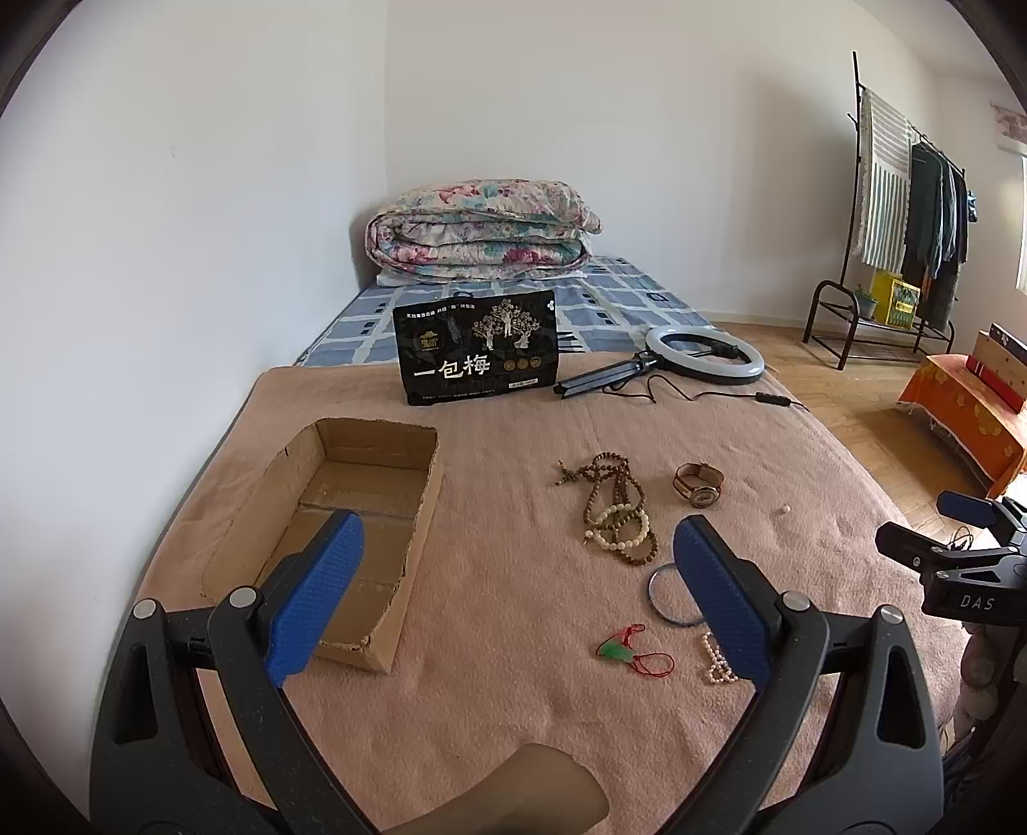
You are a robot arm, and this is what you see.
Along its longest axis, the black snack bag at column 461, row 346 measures 23 centimetres.
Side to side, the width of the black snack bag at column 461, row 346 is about 15 centimetres.
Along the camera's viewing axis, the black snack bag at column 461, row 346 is 56 centimetres out.
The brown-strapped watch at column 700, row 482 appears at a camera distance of 43 centimetres.
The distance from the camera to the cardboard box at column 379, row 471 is 44 centimetres.
